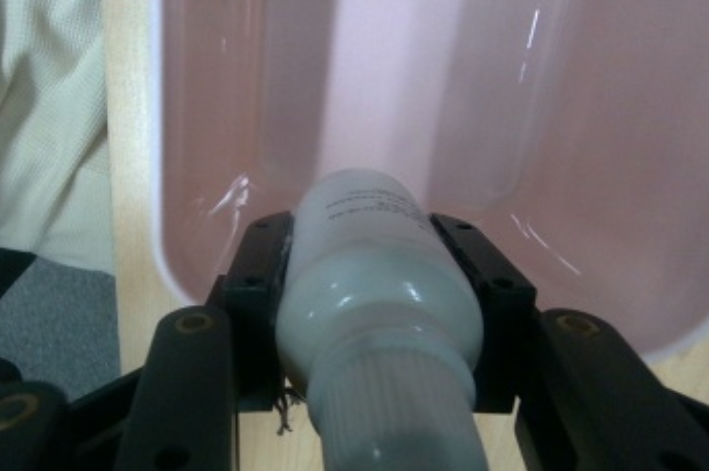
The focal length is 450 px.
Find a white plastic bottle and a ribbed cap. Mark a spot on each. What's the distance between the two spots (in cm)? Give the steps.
White plastic bottle: at (379, 315), depth ~ 6.7 cm
Ribbed cap: at (391, 391), depth ~ 5.7 cm
Offset across the image ~ 0.8 cm
Depth offset = 6.7 - 5.7 = 1.0 cm
Total distance = sqrt(offset across the image**2 + depth offset**2) = sqrt(0.8**2 + 1.0**2) = 1.3 cm
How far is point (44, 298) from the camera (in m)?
0.98
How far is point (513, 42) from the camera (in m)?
0.21
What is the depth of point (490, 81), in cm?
21.9
